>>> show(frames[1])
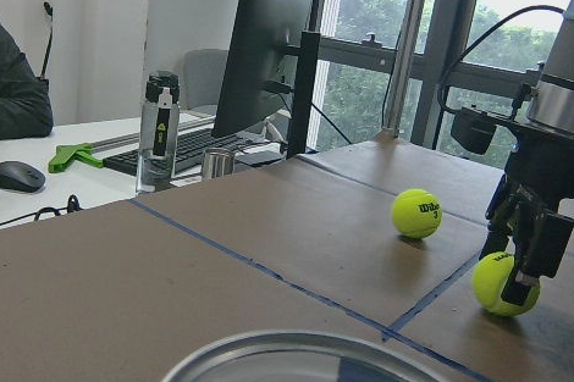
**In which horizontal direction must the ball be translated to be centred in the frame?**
left

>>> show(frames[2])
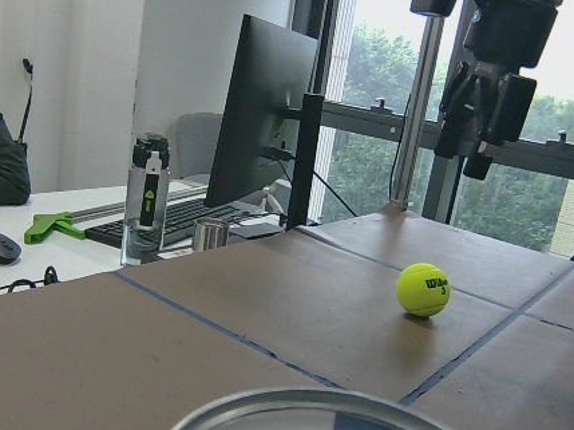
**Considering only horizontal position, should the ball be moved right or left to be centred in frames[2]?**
left

